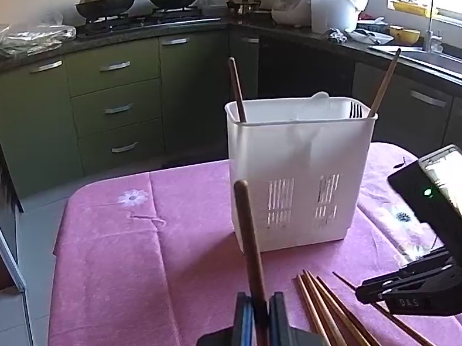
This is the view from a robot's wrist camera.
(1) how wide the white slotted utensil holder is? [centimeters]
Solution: approximately 14.0 centimeters
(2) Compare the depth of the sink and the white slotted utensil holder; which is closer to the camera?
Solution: the white slotted utensil holder
